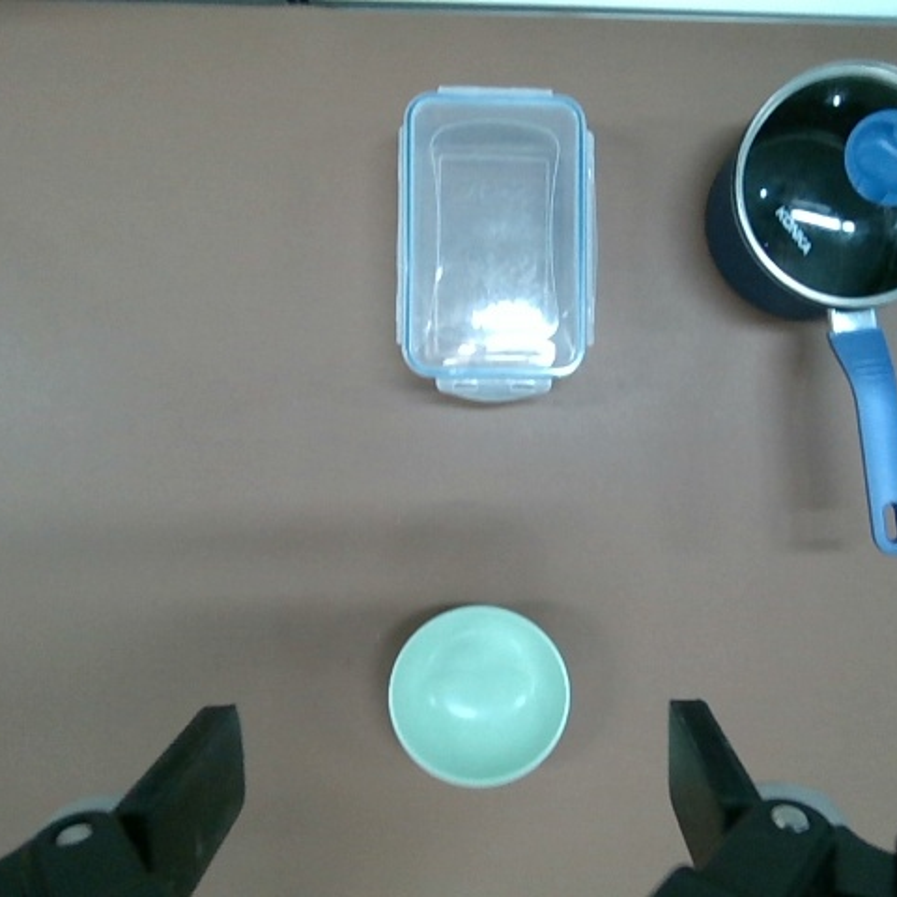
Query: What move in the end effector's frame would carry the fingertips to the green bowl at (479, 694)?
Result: Left 0.2 inches / down 7.3 inches / forward 15.9 inches
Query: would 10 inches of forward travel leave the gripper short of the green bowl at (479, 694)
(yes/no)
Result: Yes
